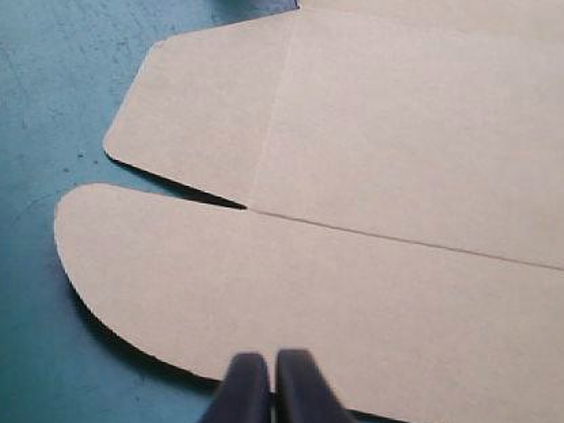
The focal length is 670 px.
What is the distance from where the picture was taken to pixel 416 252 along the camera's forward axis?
0.354 m

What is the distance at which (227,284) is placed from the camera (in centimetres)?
33.5

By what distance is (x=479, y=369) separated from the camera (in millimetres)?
310

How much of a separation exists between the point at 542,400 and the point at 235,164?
7.98 inches

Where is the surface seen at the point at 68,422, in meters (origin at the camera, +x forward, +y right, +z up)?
(0.283, -0.091, -0.090)

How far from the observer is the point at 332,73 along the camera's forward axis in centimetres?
45.4

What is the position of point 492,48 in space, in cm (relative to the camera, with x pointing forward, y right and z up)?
(48.2, 14.8, 11.5)

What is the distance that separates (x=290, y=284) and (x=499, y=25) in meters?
0.284

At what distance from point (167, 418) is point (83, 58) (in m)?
0.268

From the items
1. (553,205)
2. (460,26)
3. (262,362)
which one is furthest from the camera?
(460,26)

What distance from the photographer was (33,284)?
12.97 inches

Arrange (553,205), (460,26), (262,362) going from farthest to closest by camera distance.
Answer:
(460,26)
(553,205)
(262,362)

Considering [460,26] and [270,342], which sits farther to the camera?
[460,26]

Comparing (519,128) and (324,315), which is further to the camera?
(519,128)

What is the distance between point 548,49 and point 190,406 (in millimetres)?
359

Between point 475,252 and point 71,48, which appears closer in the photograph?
point 475,252

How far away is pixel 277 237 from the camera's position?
1.169 ft

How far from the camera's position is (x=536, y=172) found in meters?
0.399

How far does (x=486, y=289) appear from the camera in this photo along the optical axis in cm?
34.0

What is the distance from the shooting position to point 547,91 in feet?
1.481

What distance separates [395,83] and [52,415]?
0.967 ft

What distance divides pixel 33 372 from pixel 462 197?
24.3 cm

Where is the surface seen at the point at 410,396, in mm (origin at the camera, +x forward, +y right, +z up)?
(299, 57, -83)
